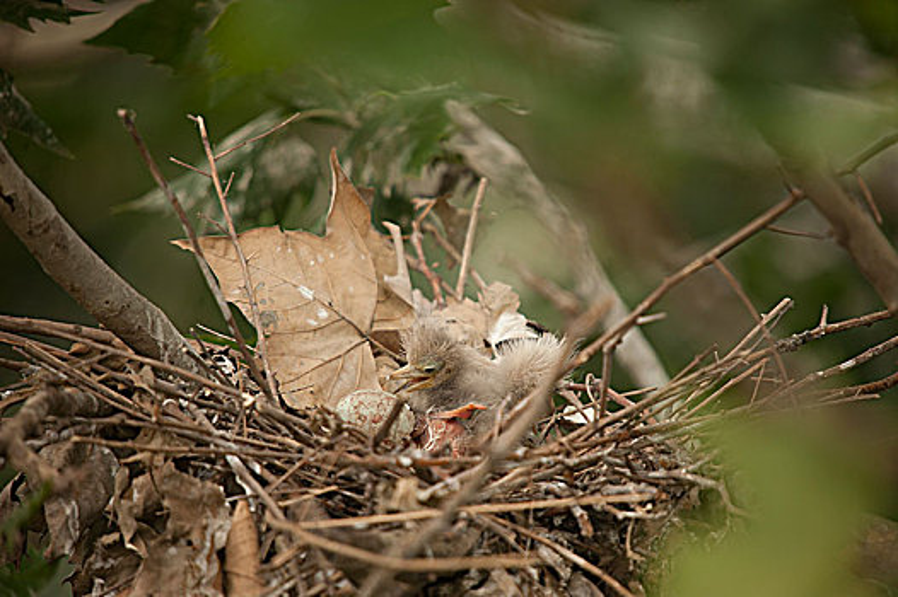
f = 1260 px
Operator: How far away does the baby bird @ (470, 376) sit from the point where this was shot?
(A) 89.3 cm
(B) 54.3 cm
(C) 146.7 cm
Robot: (B) 54.3 cm
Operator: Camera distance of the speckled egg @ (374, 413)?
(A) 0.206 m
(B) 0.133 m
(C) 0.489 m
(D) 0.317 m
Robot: (C) 0.489 m
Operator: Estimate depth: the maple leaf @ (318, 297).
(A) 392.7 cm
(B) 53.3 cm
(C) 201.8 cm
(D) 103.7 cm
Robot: (B) 53.3 cm
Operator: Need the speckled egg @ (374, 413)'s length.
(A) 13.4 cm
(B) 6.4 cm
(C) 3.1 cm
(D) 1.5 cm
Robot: (C) 3.1 cm
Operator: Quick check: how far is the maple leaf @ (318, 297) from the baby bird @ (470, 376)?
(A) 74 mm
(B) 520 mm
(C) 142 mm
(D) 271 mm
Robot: (A) 74 mm
